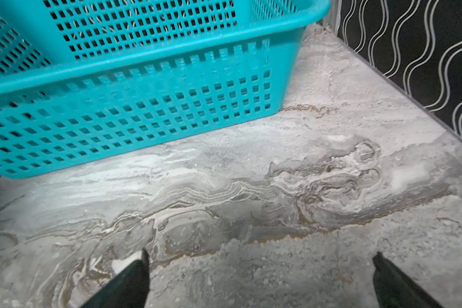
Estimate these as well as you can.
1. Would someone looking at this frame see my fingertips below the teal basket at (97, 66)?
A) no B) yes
B)
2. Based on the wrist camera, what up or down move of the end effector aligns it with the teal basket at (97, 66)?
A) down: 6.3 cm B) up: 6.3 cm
B)
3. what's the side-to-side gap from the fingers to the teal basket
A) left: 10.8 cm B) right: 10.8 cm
A)
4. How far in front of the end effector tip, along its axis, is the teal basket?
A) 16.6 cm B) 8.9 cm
B)
